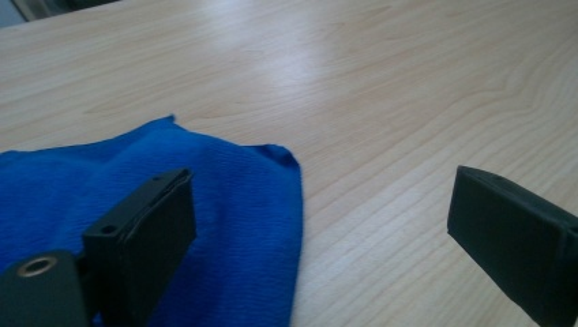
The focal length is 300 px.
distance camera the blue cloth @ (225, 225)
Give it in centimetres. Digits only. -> 15.7
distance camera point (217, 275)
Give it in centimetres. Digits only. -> 14.1
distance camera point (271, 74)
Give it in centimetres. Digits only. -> 25.7
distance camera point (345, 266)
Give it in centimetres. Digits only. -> 15.5
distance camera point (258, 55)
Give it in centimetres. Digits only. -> 27.4
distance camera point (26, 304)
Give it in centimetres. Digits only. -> 4.8
